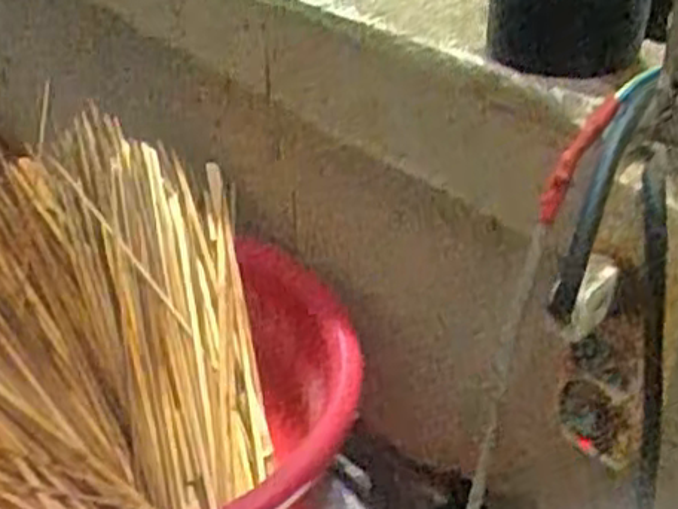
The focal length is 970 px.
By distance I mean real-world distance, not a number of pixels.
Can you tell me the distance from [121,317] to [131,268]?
3.8 centimetres

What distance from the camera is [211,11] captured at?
29.94 inches

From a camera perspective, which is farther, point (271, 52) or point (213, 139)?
point (213, 139)

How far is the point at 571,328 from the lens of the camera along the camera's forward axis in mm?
475

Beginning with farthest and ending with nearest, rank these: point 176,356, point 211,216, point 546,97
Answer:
point 211,216 → point 176,356 → point 546,97

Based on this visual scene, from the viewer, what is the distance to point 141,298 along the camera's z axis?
719mm

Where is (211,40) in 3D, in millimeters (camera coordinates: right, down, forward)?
(-106, -178, 806)

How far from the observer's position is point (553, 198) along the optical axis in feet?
1.655

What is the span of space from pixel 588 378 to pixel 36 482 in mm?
355

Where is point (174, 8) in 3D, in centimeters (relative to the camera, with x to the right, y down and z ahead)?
(-13.1, -19.6, 76.7)

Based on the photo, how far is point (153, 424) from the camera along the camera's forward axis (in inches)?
27.51

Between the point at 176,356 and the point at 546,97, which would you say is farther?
the point at 176,356

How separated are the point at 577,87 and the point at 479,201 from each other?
16.9cm

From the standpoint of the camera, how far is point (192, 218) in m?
0.794

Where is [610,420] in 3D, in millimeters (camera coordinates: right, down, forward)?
(151, 92, 540)

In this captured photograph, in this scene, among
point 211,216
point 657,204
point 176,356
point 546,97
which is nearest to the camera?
point 657,204

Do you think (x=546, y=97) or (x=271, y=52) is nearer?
(x=546, y=97)

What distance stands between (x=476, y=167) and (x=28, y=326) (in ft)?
1.210

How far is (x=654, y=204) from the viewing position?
46.6cm

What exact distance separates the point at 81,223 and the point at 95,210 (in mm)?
23

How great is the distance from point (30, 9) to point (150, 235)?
445 millimetres

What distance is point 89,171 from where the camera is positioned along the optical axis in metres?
0.791

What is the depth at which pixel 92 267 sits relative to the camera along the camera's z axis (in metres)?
0.768
